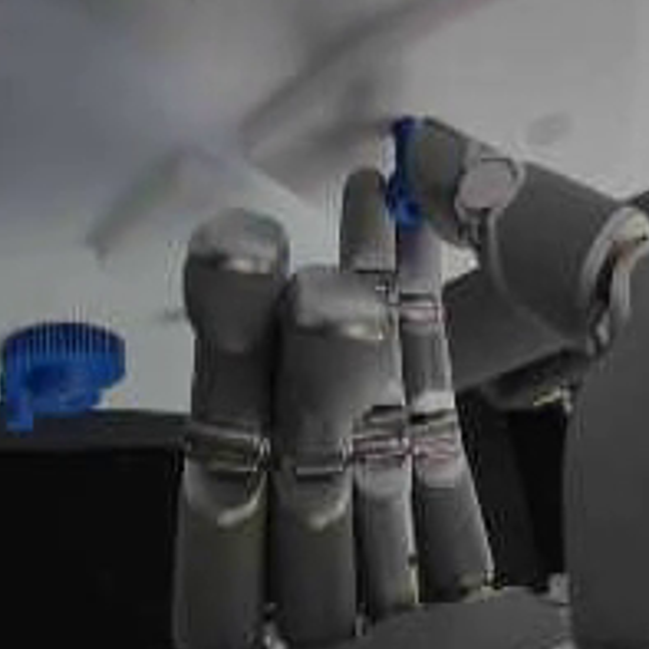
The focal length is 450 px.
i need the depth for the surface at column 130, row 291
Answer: 18.3 centimeters
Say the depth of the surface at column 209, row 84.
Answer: 10.7 centimeters
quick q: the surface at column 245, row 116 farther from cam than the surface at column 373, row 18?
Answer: yes
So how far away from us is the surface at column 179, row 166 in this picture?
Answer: 13.0 centimeters
